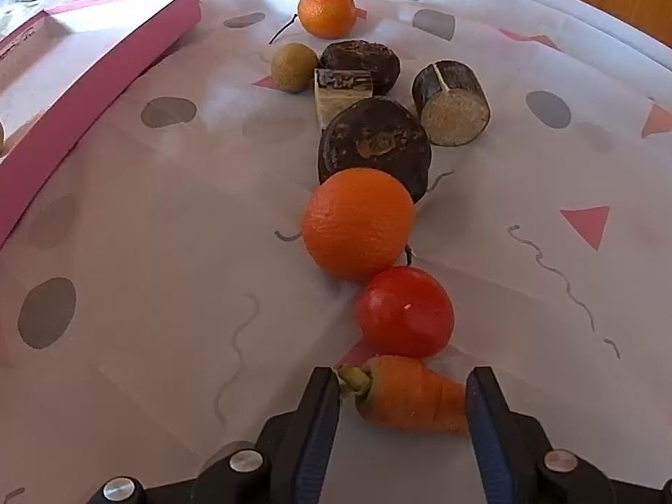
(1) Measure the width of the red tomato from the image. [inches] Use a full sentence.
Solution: The real-world width of the red tomato is close to 1.2 inches.
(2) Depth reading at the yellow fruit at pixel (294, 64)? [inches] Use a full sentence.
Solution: The image puts the yellow fruit at pixel (294, 64) at a depth of 8.0 inches.
